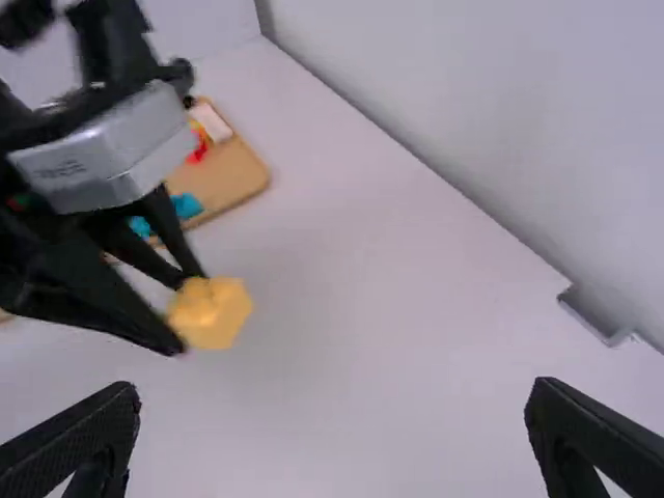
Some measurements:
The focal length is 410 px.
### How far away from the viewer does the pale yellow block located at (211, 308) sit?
19.7 centimeters

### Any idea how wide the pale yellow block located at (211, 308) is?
3.6 centimeters

